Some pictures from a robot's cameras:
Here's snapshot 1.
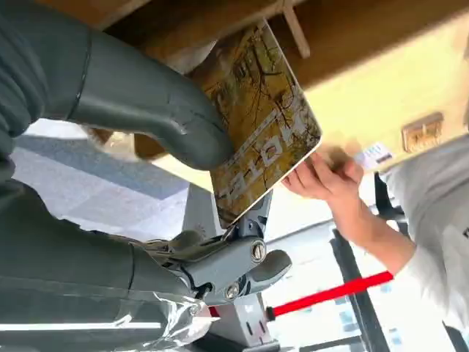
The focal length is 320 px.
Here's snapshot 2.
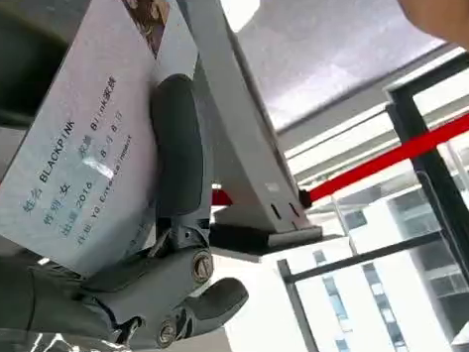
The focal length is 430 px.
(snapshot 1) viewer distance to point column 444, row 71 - 369 millimetres
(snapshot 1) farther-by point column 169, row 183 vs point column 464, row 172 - 1182 millimetres
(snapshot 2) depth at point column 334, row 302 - 3805 millimetres
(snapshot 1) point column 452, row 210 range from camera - 764 millimetres
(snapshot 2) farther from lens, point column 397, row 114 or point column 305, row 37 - Point column 397, row 114
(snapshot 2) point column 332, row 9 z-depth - 2105 millimetres
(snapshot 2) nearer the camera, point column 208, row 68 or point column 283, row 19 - Point column 208, row 68
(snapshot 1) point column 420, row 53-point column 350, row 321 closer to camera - Point column 420, row 53
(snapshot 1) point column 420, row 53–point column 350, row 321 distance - 3566 millimetres
